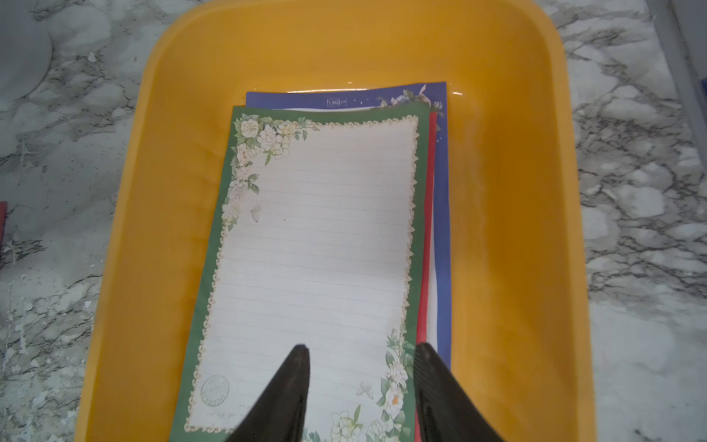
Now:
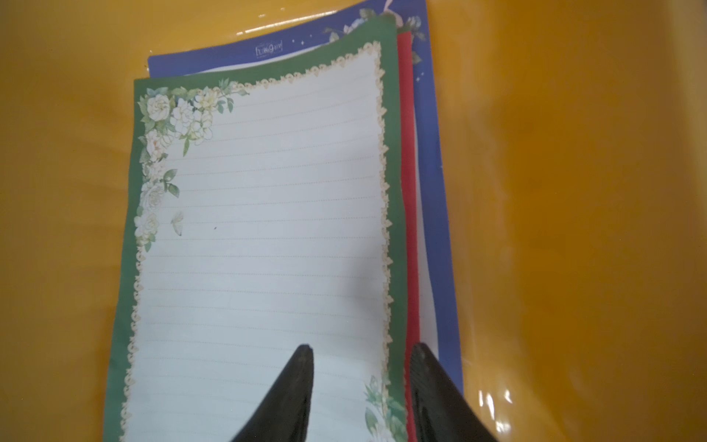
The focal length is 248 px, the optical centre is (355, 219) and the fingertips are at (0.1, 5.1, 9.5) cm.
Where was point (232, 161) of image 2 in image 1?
[302, 174]
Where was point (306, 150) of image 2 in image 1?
[359, 175]
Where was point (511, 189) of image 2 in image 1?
[489, 216]
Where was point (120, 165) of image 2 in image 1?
[215, 165]
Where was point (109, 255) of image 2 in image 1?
[201, 229]
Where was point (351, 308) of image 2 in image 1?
[381, 283]
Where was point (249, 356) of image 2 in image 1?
[301, 312]
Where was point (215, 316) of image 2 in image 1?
[278, 282]
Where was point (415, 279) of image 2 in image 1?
[427, 267]
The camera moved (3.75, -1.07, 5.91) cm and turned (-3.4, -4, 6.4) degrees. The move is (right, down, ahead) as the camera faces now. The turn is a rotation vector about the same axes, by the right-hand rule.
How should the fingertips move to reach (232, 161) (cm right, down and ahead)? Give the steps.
In image 1: (302, 174)
Lens distortion: small
Without the rotation = (302, 174) rotated by (3.4, 4, -6.4) degrees = (314, 165)
Parallax in x = 314 - 232 = 82 px
Pixels from centre = 314 - 355 = -41 px
Depth = (focal length · move right - pixels from centre · move ahead) / parallax = (248 · 3.75 - (-41) · 5.91) / 82 = (930 - (-242.31)) / 82 = 1172.31 / 82 = 14.3 cm
Right of the camera ≈ -7.1 cm
Down from the camera ≈ -3.1 cm
From the fingertips = (right, down, depth) - fingertips = (-7.1, -3.1, 14.3) - (0.1, 5.1, 9.5) = (-7.2, -8.2, 4.8) cm
Would the fingertips close on that exact spot? no
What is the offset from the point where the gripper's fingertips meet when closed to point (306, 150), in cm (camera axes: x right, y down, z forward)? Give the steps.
In image 1: (359, 175)
Lens distortion: small
Without the rotation = (359, 175) rotated by (3.4, 4, -6.4) degrees = (371, 158)
Parallax in x = 371 - 306 = 65 px
Pixels from centre = 371 - 355 = 16 px
Depth = (focal length · move right - pixels from centre · move ahead) / parallax = (248 · 3.75 - 16 · 5.91) / 65 = (930 - 94.56) / 65 = 835.44 / 65 = 12.9 cm
Right of the camera ≈ -2.5 cm
Down from the camera ≈ -3.3 cm
From the fingertips = (right, down, depth) - fingertips = (-2.5, -3.3, 12.9) - (0.1, 5.1, 9.5) = (-2.6, -8.4, 3.4) cm
Would the fingertips close on that exact spot? no
